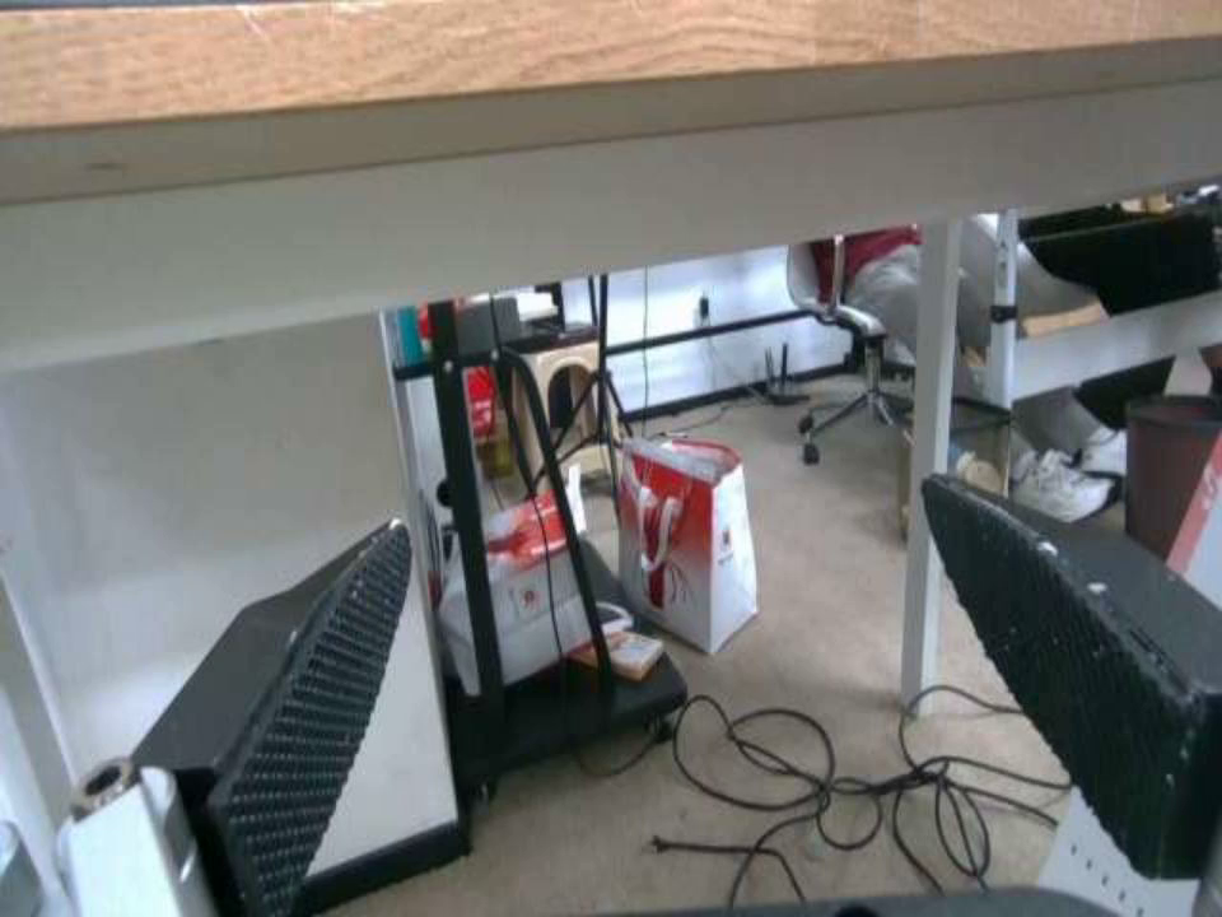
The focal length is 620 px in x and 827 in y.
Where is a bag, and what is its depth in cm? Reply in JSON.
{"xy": [685, 524], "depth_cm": 129.8}
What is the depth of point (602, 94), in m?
0.205
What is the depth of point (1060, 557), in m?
0.083
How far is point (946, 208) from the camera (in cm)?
34.0
